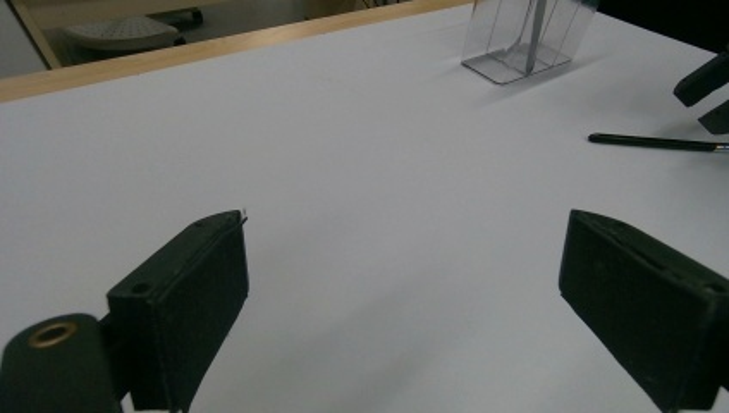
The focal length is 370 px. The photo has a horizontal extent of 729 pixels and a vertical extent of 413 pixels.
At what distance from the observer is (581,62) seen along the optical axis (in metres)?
0.417

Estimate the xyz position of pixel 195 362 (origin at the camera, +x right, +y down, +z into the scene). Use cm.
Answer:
(-3.3, 3.0, 7.2)

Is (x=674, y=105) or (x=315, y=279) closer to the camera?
(x=315, y=279)

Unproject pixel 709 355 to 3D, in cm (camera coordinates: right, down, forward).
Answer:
(5.7, 2.5, 6.1)

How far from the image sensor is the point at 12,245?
0.698 feet

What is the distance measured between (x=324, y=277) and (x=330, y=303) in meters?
0.017

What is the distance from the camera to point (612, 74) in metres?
0.400

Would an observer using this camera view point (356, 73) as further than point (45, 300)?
Yes

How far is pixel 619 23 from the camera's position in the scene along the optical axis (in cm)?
51.3

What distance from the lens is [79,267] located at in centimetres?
20.4

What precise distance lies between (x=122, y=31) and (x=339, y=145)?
1.793 metres

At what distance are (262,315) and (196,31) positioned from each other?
207.2cm

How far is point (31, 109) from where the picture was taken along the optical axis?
30.6 cm

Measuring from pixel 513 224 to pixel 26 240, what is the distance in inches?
11.61

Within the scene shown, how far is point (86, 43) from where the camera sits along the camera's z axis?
1560 millimetres

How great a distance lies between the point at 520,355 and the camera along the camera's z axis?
0.597 feet

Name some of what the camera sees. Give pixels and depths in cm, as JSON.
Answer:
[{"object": "pen", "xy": [654, 141], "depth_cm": 30.7}, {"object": "holder", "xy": [523, 38], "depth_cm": 34.1}]

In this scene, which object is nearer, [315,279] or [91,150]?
[315,279]
